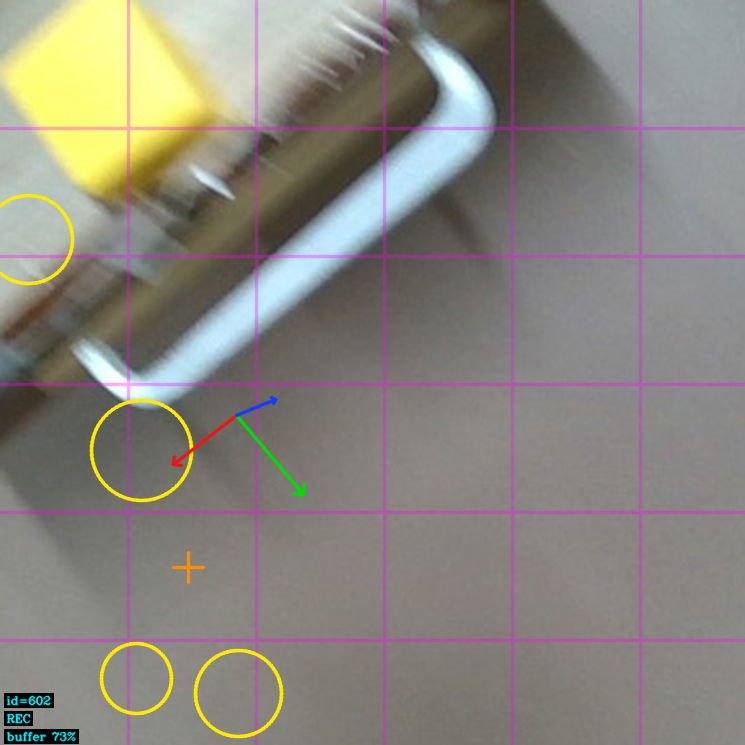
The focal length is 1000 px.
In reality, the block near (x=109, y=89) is 6.1 cm wide.
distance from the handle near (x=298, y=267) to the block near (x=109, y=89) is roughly 8.3 cm
